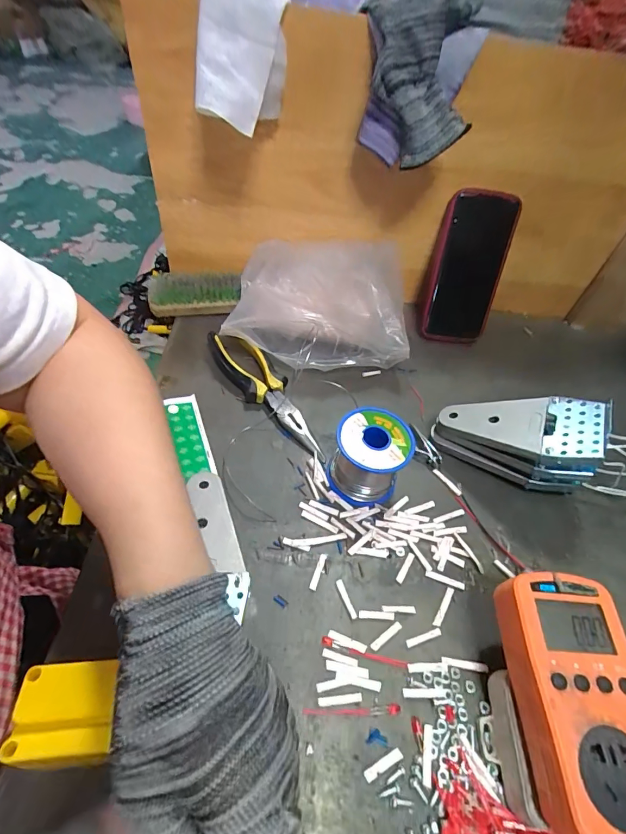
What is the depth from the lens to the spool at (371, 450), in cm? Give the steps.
Edge pixels: (371, 407), (371, 505)
True size across the line of sight ~ 8.8 cm
Apparent size = 505 - 407 = 98 px
Focal length ~ 410 px
Distance from the camera = focal length * true size / apparent size = 410 * 8.8 / 98 = 36.8 cm
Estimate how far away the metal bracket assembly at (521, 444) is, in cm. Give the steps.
Edge pixels: (430, 432), (606, 450)
True size across the line of sight ~ 16.8 cm
Apparent size = sqrt((606 - 430)**2 + (450 - 432)**2) = 177 px
Distance from the camera = focal length * true size / apparent size = 410 * 16.8 / 177 = 38.9 cm
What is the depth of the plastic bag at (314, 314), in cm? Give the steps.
Edge pixels: (220, 328), (406, 328)
True size across the line of sight ~ 21.9 cm
Apparent size = 406 - 220 = 186 px
Distance from the camera = focal length * true size / apparent size = 410 * 21.9 / 186 = 48.3 cm
